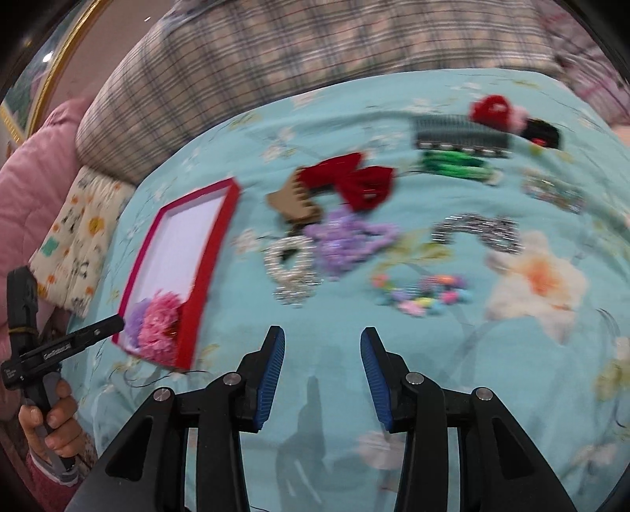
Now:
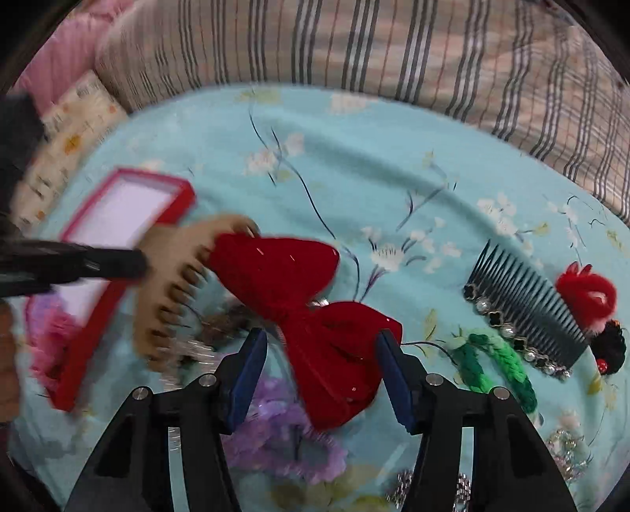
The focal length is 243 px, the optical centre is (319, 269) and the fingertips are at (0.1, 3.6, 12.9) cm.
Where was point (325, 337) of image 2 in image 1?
[357, 179]
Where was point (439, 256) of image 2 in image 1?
[393, 140]
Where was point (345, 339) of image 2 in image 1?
[362, 178]
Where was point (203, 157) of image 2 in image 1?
[230, 169]
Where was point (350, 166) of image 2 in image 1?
[327, 127]
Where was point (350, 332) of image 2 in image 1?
[368, 176]
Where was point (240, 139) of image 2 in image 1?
[250, 148]
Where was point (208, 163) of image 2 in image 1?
[236, 170]
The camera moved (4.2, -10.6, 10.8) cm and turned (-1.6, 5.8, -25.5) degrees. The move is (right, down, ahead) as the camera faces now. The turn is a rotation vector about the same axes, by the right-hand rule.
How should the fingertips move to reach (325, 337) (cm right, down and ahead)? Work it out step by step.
Same point in image 1: (357, 179)
Lens distortion: small
With the camera's turn undone = (357, 179) rotated by (1.6, -5.8, 25.5) degrees = (369, 193)
Disparity in y = 193 − 337 = -144 px
Pixels from centre = 193 − 269 = -76 px
Depth = (focal length × move down − pixels from centre × move ahead) / disparity = (243 × (-10.6) − (-76) × 10.8) / (-144) = (-2575.8 − (-820.8)) / (-144) = -1755 / (-144) = 12.2 cm
Right of the camera = (x − centre x) × depth / focal length = (325 − 319) × 12.2 / 243 = 0.3 cm
Down from the camera = (y − centre y) × depth / focal length = (337 − 269) × 12.2 / 243 = 3.4 cm
Offset = (right, down, depth) − fingertips = (0.3, 3.4, 12.2) − (0.1, 3.6, 12.9) = (0.2, -0.2, -0.7) cm
Between the fingers? yes
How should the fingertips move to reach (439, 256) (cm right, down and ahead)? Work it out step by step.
Same point in image 1: (393, 140)
Lens distortion: too large to triangulate
Depth ≈ 15.1 cm
Right of the camera ≈ 8.1 cm
Down from the camera ≈ -0.9 cm
Offset = (right, down, depth) − fingertips = (8.1, -0.9, 15.1) − (0.1, 3.6, 12.9) = (8.0, -4.5, 2.2) cm
Between the fingers? no
